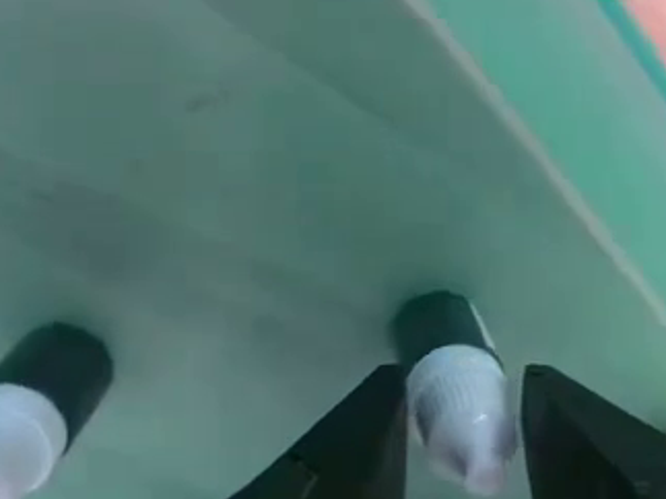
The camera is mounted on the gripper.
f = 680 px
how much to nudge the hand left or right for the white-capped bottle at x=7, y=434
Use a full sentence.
Taken left-right from the claw, the white-capped bottle at x=7, y=434 is located 7.3 centimeters left.
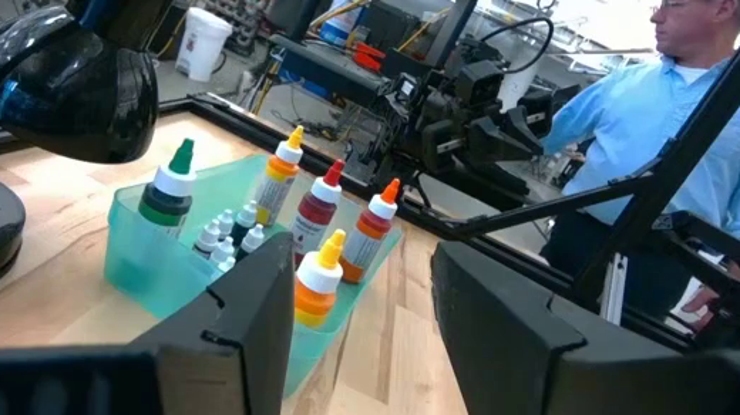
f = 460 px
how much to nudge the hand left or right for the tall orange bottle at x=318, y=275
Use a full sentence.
Taken left-right from the claw, the tall orange bottle at x=318, y=275 is located 1.7 centimeters left.
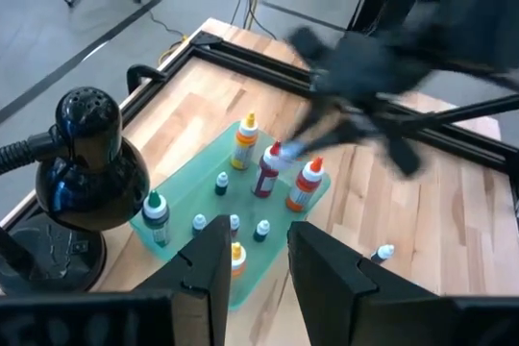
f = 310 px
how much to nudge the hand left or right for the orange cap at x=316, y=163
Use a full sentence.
Taken left-right from the claw, the orange cap at x=316, y=163 is located 10.2 centimeters right.
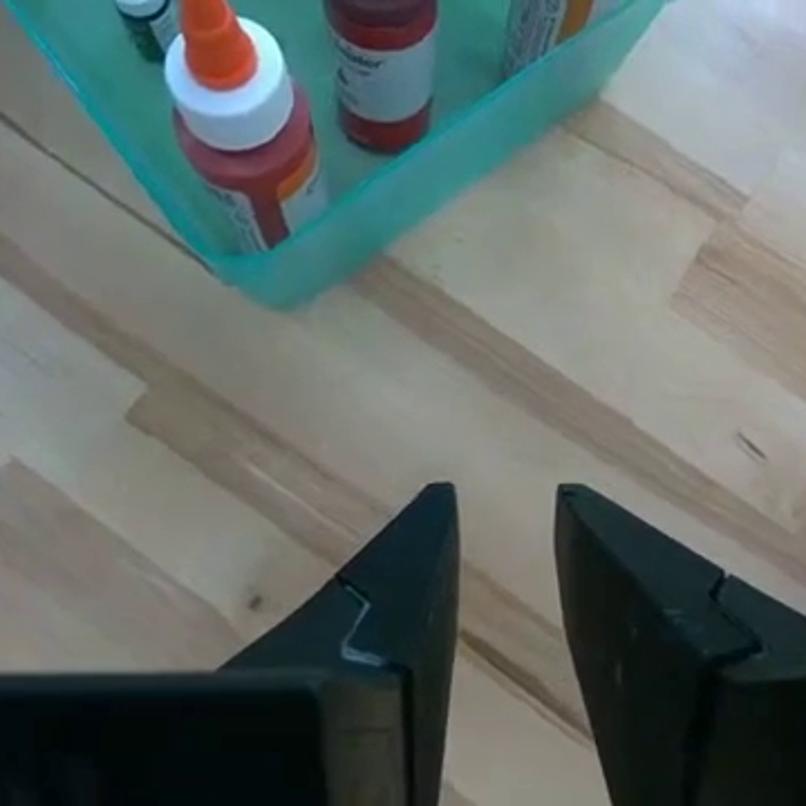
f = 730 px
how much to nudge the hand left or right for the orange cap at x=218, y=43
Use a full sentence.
Taken left-right from the claw, the orange cap at x=218, y=43 is located 6.0 centimeters left.
